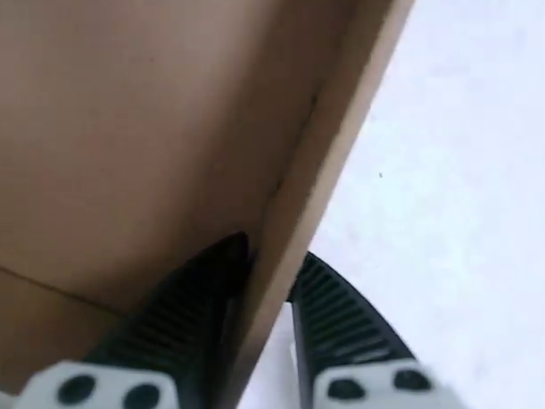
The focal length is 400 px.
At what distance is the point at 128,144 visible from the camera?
0.456 ft

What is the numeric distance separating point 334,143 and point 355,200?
0.075 meters

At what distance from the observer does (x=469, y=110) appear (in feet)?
0.537

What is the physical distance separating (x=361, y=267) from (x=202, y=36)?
10.2 cm

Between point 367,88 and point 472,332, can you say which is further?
point 472,332

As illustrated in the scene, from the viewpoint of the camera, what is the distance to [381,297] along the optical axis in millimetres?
157

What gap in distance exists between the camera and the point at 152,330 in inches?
3.43

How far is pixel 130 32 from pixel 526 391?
0.670 feet

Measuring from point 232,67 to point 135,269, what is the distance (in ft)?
0.256

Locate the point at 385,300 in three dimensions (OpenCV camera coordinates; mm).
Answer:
(44, 38, 157)

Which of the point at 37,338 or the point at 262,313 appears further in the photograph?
the point at 37,338

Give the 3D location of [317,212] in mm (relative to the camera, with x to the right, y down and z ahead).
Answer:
(10, 2, 87)

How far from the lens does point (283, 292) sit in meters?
0.089

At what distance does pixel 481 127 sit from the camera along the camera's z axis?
0.538ft

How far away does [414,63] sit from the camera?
0.162 meters

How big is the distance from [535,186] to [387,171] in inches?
2.54

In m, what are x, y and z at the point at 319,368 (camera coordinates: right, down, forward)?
(0.010, 0.034, 0.082)

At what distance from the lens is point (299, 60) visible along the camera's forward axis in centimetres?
13.6

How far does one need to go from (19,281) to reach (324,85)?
0.411 feet

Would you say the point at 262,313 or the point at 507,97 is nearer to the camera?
the point at 262,313

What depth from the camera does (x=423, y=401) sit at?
0.234 ft
